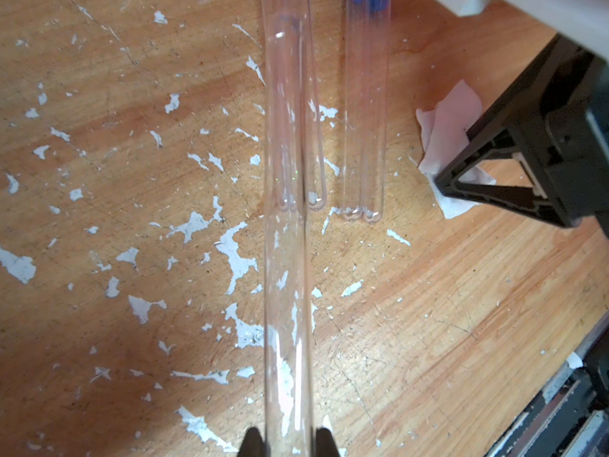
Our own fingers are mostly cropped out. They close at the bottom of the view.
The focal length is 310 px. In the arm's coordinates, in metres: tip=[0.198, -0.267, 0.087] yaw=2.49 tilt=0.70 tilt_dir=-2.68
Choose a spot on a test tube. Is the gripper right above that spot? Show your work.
Test tube: at (368, 24)
Going straight down, the gripper lands at: (246, 391)
Gap right in the image ≈ 0.077 m
Gap up in the image ≈ 0.221 m
Image right, in the arm's axes = (cos(yaw), sin(yaw)) = (cos(2.49), sin(2.49)) = (-0.795, 0.606)
Image up, in the arm's axes = (-sin(yaw), cos(yaw)) = (-0.606, -0.795)
Move = gap right * image right + gap up * image up = 0.077 * (-0.795, 0.606) + 0.221 * (-0.606, -0.795) = (-0.195, -0.129) m
Target = tip + move = (0.198, -0.267) + (-0.195, -0.129) = (0.003, -0.396) m
Length of the move = sqrt((-0.195)^2 + (-0.129)^2) = 0.234 m
Lined up (within 0.02 m)? 0.234 >= 0.02, so no
